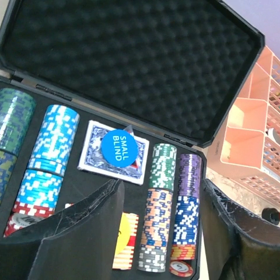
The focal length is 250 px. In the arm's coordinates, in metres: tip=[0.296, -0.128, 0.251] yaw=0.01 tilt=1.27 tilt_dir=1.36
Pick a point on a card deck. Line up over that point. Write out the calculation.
Card deck: pixel (98, 152)
Spot straight below the gripper: (72, 210)
Error right in the image ≈ 0.018 m
Error up in the image ≈ 0.070 m
Image right, in the arm's axes = (cos(yaw), sin(yaw)) = (cos(0.01), sin(0.01)) = (1.000, 0.010)
Image up, in the arm's axes = (-sin(yaw), cos(yaw)) = (-0.010, 1.000)
Move = error right * image right + error up * image up = 0.018 * (1.000, 0.010) + 0.070 * (-0.010, 1.000) = (0.017, 0.070) m
Target = tip + move = (0.296, -0.128) + (0.017, 0.070) = (0.313, -0.058) m
Distance to move = sqrt(0.017^2 + 0.070^2) = 0.072 m
Lined up already (within 0.02 m)? 0.072 >= 0.02, so no
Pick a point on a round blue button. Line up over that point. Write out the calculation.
Round blue button: pixel (118, 148)
Spot straight below the gripper: (72, 210)
Error right in the image ≈ 0.039 m
Error up in the image ≈ 0.077 m
Image right, in the arm's axes = (cos(yaw), sin(yaw)) = (cos(0.01), sin(0.01)) = (1.000, 0.010)
Image up, in the arm's axes = (-sin(yaw), cos(yaw)) = (-0.010, 1.000)
Move = error right * image right + error up * image up = 0.039 * (1.000, 0.010) + 0.077 * (-0.010, 1.000) = (0.038, 0.077) m
Target = tip + move = (0.296, -0.128) + (0.038, 0.077) = (0.334, -0.051) m
Distance to move = sqrt(0.038^2 + 0.077^2) = 0.086 m
Lined up already (within 0.02 m)? 0.086 >= 0.02, so no
